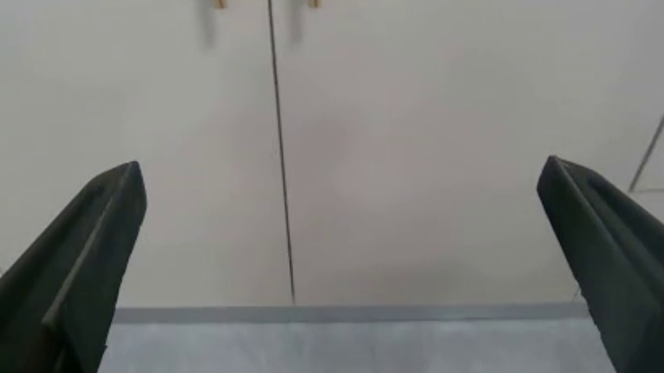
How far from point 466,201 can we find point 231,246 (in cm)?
29.1

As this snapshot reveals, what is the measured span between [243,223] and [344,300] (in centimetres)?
19.8

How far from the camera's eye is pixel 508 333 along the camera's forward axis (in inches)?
32.92

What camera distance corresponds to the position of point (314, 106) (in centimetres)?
53.3

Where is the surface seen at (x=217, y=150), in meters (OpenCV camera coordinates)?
(-0.124, -0.038, 0.564)

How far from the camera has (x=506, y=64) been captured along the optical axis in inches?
20.17

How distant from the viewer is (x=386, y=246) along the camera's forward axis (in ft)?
2.200

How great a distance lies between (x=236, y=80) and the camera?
1.674ft

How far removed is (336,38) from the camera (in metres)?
0.489

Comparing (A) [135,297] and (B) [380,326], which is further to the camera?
(B) [380,326]

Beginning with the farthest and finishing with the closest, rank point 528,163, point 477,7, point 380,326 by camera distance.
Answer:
point 380,326 > point 528,163 > point 477,7

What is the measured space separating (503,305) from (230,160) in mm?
504

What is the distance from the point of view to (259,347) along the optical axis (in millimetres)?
815

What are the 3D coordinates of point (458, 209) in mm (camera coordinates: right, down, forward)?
(147, 28, 632)

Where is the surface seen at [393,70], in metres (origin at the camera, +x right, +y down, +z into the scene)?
(0.057, -0.109, 0.512)

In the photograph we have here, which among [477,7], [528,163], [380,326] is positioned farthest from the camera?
[380,326]

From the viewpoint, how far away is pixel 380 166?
1.928ft

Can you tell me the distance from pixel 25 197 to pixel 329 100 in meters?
0.377

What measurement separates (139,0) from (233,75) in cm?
10.5

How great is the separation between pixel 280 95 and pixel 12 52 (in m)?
0.256

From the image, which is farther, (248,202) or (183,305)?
(183,305)

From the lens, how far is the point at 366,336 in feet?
2.734

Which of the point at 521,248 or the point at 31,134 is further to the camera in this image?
the point at 521,248
